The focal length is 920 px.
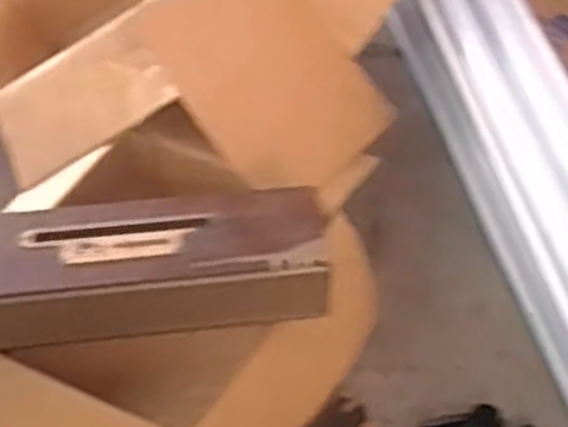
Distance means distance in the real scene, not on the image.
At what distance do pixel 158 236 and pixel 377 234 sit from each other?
374mm

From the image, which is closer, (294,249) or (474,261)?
(294,249)

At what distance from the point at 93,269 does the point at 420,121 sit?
570 mm

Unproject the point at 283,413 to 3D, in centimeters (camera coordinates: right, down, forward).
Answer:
(-0.1, 19.5, 91.0)

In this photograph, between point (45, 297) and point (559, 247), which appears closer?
point (45, 297)

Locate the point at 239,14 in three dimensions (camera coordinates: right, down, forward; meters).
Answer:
(-0.052, -0.230, 1.060)

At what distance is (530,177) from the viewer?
39.03 inches

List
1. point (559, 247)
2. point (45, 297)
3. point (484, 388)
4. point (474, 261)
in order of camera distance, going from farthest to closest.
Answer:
point (474, 261) → point (484, 388) → point (559, 247) → point (45, 297)

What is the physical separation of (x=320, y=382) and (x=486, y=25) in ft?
1.593

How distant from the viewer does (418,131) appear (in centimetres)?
123.7

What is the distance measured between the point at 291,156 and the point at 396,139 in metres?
0.255

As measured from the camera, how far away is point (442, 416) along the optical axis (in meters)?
0.960

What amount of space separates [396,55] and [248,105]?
439 mm

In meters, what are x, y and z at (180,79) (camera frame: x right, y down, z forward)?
(-0.116, -0.150, 1.025)

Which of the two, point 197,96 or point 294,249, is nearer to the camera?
point 294,249

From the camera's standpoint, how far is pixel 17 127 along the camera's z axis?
1.110 metres

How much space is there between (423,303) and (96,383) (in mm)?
387

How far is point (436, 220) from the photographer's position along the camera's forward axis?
1159 millimetres

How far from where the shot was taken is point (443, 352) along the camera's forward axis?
1.055 metres

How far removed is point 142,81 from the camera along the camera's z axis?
1047 mm

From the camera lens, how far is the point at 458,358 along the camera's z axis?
104.7cm

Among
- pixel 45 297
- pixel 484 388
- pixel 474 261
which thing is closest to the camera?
pixel 45 297

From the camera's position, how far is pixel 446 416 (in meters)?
0.958
